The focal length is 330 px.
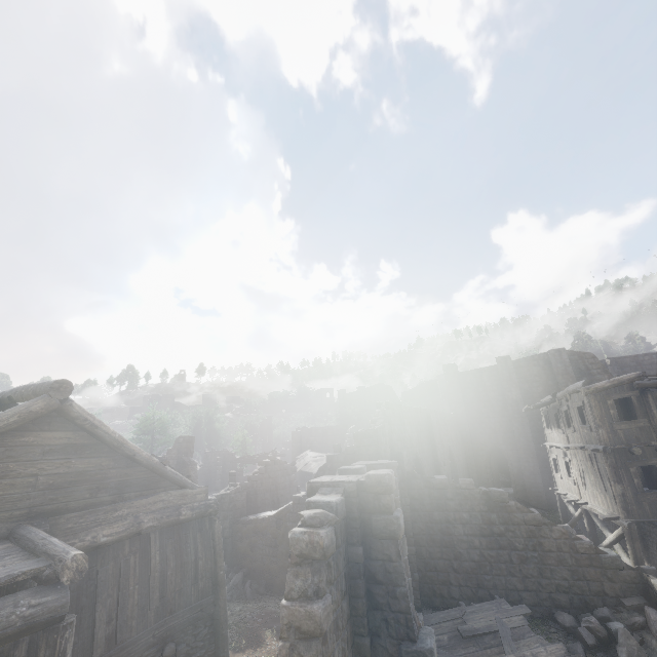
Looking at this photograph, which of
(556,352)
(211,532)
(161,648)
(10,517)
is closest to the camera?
(10,517)

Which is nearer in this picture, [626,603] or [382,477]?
[382,477]

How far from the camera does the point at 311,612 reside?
5.55 meters

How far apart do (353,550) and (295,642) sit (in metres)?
2.40

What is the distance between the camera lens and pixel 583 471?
1698 centimetres

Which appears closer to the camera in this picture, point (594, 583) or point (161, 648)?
point (161, 648)

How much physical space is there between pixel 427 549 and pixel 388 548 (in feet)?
31.1

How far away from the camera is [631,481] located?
13891mm

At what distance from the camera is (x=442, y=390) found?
57.4 metres

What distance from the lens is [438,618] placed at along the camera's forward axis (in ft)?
38.7

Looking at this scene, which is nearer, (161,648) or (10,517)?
(10,517)

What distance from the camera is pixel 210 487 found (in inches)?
1591

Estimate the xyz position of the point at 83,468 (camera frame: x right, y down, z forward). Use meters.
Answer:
(-5.72, 3.27, 7.67)

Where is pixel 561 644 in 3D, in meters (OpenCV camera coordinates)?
(7.52, 10.21, 10.62)

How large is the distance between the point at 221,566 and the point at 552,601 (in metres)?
13.2

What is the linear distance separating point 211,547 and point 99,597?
3.07 meters

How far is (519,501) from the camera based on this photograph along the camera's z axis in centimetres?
2705

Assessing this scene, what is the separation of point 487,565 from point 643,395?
1019 centimetres

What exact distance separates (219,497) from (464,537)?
44.1 feet

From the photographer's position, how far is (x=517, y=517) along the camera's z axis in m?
14.3

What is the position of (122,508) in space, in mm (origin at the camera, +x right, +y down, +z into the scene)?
(-5101, 4465, 8141)

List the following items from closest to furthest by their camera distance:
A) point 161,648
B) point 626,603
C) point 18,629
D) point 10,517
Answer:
point 18,629, point 10,517, point 161,648, point 626,603

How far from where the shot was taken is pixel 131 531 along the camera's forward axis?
804 cm
